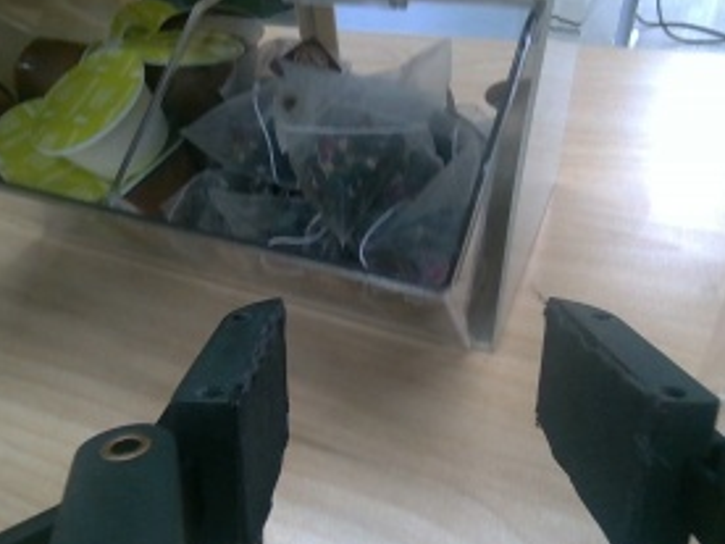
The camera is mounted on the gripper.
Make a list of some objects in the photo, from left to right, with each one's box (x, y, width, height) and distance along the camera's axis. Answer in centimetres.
1. brown coffee capsule: [13, 39, 74, 63]; 26.8 cm
2. brown coffee capsule: [126, 142, 79, 76]; 23.6 cm
3. brown coffee capsule: [147, 63, 87, 66]; 23.7 cm

